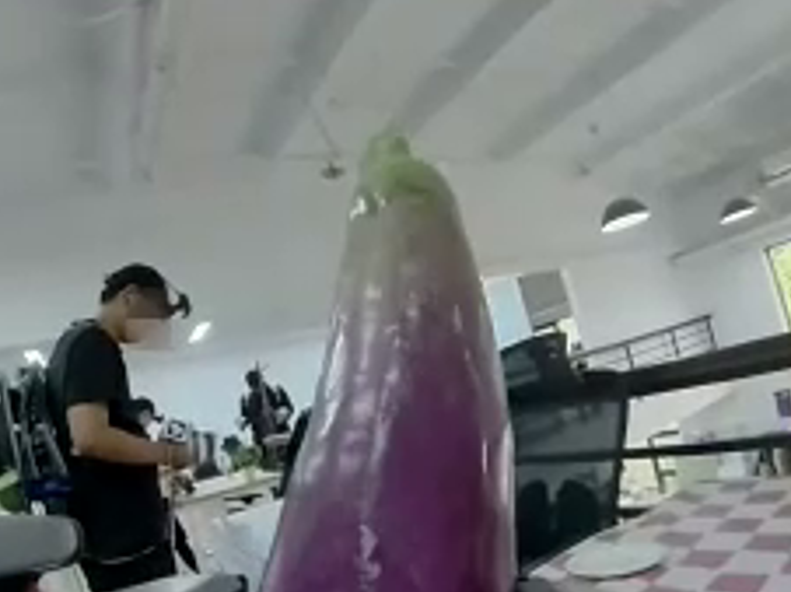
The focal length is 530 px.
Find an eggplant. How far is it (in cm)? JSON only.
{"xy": [386, 537], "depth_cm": 7.9}
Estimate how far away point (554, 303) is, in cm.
608.5
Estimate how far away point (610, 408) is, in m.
1.261
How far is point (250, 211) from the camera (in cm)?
477.8
